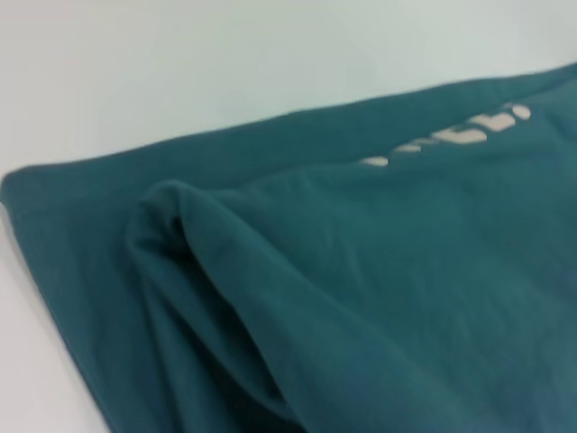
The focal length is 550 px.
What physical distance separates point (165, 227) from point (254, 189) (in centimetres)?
4.8

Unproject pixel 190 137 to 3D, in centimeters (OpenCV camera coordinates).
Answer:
(-5.0, -4.5, 29.9)

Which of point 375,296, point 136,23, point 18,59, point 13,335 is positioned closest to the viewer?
point 13,335

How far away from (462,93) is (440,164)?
12.2cm

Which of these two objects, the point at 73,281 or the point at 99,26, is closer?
the point at 73,281

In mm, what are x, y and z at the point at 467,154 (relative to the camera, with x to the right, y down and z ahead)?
(112, -40, 336)

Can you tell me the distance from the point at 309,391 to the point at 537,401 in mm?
117

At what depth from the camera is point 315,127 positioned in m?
0.34

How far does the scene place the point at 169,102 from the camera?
1.041 feet

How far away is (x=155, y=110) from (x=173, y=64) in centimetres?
4.5

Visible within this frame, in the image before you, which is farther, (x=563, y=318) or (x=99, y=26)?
(x=99, y=26)

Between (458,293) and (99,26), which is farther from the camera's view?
(99,26)

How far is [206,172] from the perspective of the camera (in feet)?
0.94

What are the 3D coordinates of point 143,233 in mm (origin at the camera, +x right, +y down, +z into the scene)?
(-59, 5, 233)

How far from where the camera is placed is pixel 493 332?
0.875ft

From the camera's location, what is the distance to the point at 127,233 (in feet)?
0.77

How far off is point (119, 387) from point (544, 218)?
0.26 metres

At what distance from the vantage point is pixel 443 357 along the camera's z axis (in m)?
0.25

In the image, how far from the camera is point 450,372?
245 mm

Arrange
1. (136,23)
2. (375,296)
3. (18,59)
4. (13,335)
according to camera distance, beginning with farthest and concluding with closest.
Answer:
(136,23) > (18,59) > (375,296) > (13,335)

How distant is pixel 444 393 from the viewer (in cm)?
23.4

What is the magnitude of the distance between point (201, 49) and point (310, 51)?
8.4 cm

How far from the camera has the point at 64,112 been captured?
0.29 meters
